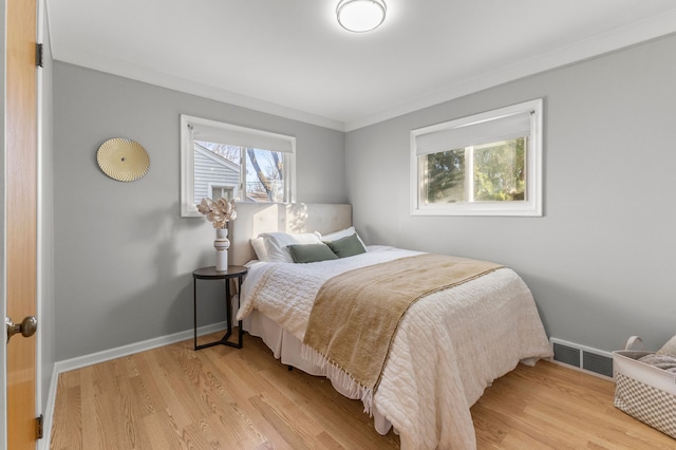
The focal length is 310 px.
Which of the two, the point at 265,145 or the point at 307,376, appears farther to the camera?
the point at 265,145

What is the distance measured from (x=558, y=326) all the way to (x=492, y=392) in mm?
896

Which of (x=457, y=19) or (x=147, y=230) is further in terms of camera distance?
(x=147, y=230)

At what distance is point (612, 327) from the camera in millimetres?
2213

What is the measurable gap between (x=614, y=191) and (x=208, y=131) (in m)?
3.36

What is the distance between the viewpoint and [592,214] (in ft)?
7.50

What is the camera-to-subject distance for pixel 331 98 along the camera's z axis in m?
3.34

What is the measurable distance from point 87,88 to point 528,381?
3874mm

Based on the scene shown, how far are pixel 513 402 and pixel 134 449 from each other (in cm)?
212

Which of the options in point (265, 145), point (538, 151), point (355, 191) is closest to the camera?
point (538, 151)

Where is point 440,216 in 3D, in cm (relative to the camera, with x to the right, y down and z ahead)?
(106, -9, 320)

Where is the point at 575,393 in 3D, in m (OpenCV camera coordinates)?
(1.53, 1.09, 2.01)

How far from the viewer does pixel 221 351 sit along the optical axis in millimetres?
2621

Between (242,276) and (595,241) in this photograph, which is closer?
(595,241)

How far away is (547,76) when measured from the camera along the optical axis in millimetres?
2471

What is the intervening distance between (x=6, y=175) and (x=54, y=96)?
2.24 m

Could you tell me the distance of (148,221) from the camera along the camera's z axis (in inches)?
105

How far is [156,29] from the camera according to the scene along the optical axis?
6.85 feet

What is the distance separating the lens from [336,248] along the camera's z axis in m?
3.19

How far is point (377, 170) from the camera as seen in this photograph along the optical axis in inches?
150

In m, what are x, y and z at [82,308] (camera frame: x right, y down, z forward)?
(-1.94, 0.64, 2.37)

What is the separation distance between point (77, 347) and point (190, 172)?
163cm

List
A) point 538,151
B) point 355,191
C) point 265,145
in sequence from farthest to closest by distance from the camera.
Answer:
point 355,191 → point 265,145 → point 538,151
